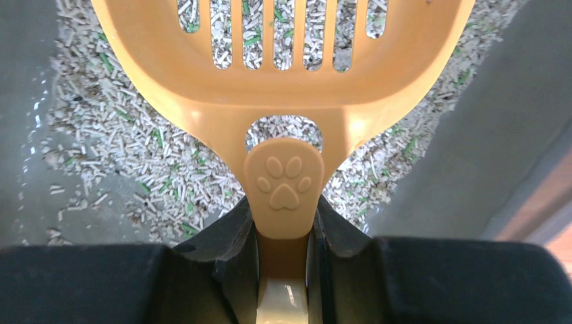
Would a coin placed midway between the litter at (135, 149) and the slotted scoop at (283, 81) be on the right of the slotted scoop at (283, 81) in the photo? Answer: no
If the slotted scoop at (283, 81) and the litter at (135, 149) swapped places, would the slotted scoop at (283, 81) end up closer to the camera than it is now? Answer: no
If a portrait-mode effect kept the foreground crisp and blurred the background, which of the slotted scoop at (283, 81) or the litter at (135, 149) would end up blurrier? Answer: the litter
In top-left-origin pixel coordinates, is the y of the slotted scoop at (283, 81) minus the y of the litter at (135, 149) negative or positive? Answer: negative
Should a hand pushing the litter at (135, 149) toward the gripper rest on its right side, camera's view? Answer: no
